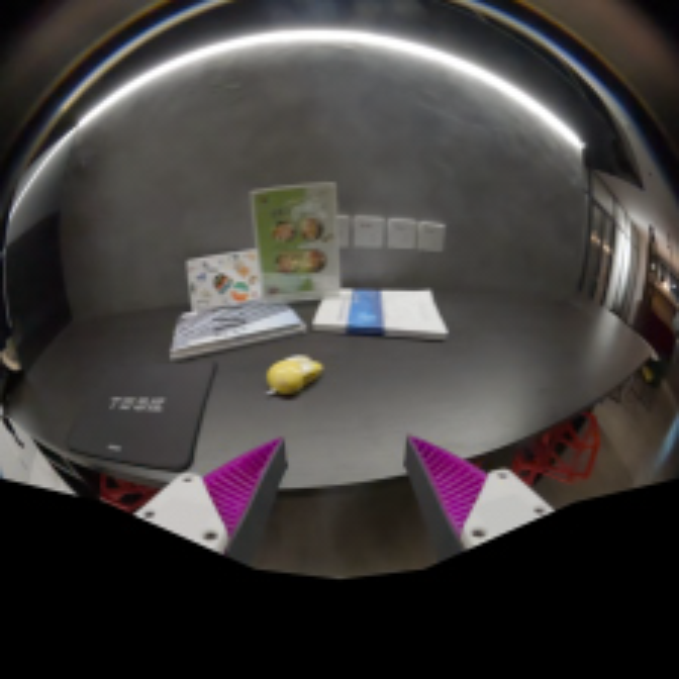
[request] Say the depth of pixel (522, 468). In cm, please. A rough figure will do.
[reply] 69 centimetres
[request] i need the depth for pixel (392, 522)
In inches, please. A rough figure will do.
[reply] 38 inches
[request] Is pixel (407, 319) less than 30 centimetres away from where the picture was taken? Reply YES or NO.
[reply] NO
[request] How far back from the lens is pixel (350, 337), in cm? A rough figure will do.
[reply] 57 centimetres
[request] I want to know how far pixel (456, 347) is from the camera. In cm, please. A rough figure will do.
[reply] 55 centimetres
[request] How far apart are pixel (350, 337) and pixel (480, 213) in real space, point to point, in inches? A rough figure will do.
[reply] 25 inches
